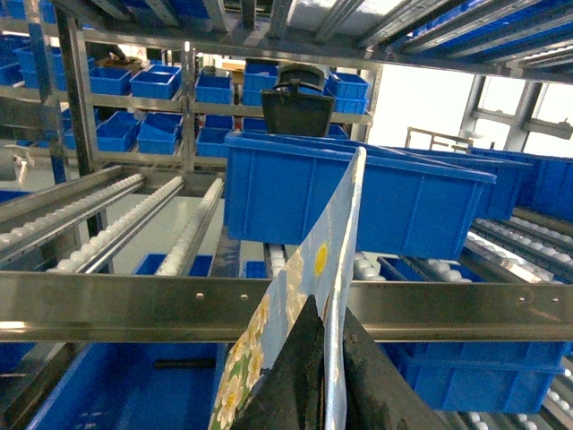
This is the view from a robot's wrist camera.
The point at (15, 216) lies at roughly 778mm from the camera.
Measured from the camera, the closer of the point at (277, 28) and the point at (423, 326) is the point at (423, 326).
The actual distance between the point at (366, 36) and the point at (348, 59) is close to 160mm.
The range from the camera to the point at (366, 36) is 1071mm.
